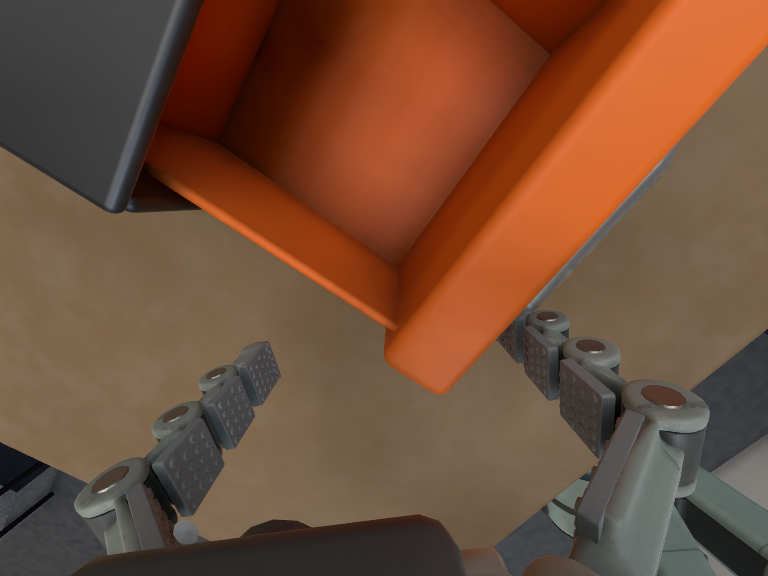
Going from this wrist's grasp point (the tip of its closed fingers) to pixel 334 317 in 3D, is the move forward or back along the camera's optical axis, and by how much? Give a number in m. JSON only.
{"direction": "forward", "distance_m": 0.092}

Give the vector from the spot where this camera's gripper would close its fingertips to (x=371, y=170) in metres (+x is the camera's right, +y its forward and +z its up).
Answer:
(-0.007, 0.039, 0.105)

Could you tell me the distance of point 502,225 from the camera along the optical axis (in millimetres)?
86

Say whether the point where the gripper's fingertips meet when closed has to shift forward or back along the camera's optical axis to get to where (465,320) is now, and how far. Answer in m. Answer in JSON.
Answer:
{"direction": "back", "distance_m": 0.052}

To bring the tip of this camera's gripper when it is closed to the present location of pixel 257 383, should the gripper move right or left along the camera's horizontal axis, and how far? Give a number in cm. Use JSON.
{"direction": "left", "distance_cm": 5.8}

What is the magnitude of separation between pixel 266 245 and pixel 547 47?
193 mm

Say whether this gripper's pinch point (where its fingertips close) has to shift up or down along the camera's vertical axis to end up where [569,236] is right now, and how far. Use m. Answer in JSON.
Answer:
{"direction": "up", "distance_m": 0.043}

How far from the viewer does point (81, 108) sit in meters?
0.072

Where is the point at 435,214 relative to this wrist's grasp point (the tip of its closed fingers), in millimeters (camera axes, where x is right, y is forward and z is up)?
(36, 43, 77)

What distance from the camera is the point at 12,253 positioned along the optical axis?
234 mm

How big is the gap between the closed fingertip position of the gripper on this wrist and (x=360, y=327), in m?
0.096

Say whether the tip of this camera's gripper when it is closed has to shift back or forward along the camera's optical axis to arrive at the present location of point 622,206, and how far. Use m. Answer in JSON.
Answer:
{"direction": "back", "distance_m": 0.018}

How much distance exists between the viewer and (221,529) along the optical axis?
32.5 centimetres

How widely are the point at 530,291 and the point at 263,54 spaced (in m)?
0.202

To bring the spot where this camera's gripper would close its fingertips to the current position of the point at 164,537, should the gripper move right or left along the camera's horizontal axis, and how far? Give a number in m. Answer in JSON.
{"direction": "left", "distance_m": 0.046}

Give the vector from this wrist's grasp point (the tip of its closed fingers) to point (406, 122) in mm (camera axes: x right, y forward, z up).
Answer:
(15, 30, 132)

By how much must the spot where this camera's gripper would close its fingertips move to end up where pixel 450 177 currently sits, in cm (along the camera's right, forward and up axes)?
(4.5, 3.9, 10.0)

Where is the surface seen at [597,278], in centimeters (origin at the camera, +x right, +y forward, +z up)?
(16.8, 22.0, 0.7)

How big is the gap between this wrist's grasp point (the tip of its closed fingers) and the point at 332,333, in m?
0.107

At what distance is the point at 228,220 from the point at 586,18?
18.5cm
